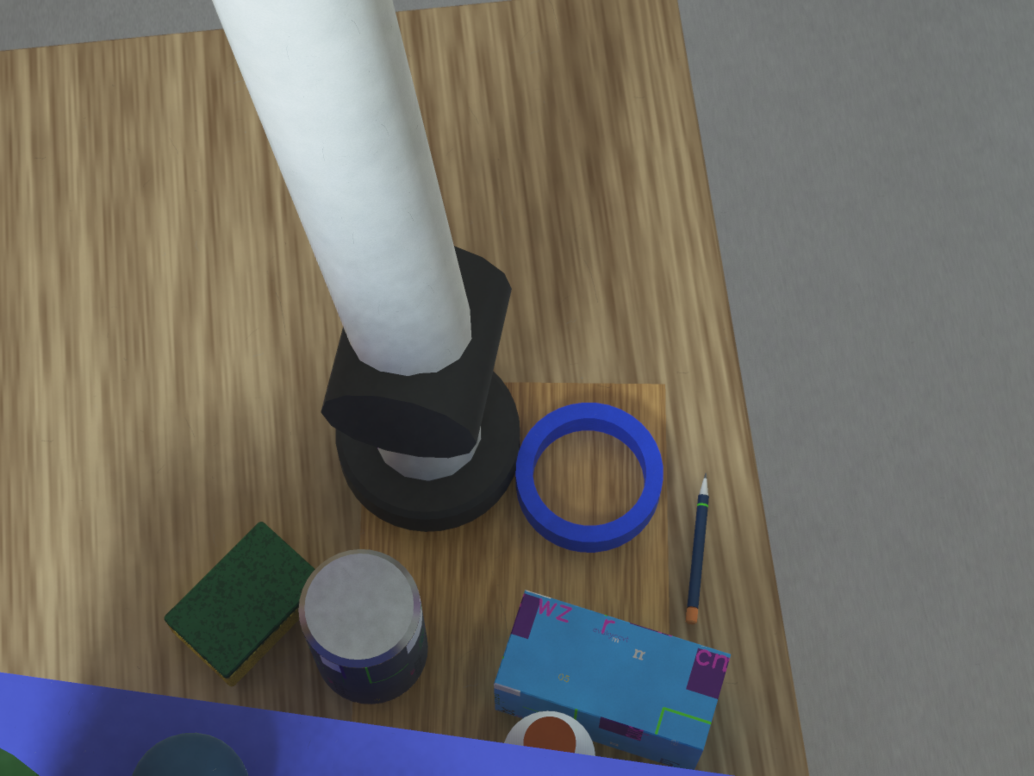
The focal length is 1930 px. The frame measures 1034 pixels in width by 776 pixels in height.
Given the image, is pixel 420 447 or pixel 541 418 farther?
pixel 541 418

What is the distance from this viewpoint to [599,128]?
1.411 m

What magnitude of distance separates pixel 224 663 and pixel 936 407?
3.717 feet

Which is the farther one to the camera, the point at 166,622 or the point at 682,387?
the point at 682,387

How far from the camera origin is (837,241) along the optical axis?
87.43 inches

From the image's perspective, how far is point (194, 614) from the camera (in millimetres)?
1245

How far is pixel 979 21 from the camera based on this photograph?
91.69 inches

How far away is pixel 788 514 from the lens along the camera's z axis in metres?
2.100

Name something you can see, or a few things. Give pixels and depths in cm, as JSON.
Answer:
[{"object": "sponge", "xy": [242, 603], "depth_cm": 124.8}, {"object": "box", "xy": [611, 679], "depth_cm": 118.3}]

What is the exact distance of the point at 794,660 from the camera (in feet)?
6.694

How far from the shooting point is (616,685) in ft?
3.877

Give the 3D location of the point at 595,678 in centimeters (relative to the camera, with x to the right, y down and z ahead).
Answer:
(4.8, 17.8, 118.3)

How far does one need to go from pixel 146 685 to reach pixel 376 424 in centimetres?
26.2

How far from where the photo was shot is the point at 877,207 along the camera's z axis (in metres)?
2.237

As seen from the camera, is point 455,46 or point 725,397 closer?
point 725,397

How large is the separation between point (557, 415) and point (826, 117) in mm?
1089

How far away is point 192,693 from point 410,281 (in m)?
0.395

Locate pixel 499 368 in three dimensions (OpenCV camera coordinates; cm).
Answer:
(-1.2, -1.3, 134.2)
